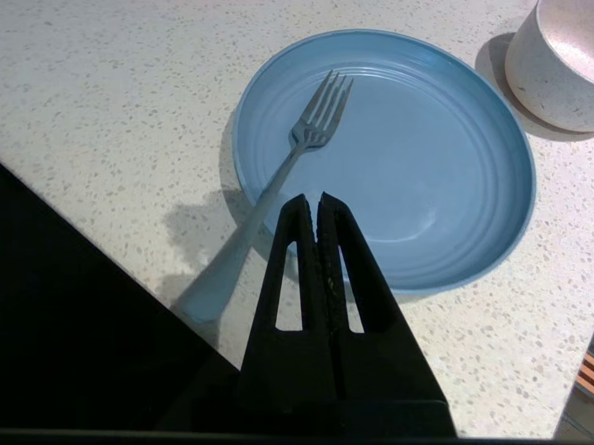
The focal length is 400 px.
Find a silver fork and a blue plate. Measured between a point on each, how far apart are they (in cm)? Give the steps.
Silver fork: at (203, 298), depth: about 22.8 cm
Blue plate: at (424, 161), depth: about 27.7 cm
Difference across the image: about 16.8 cm
Depth difference = 27.7 - 22.8 = 4.9 cm
Distance = sqrt(difference across the image^2 + depth difference^2) = sqrt(16.8^2 + 4.9^2) = 17.5 cm
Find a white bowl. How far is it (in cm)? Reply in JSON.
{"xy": [588, 50], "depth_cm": 32.6}
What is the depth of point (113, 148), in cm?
25.7
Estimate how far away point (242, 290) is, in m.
0.232
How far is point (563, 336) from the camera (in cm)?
25.0
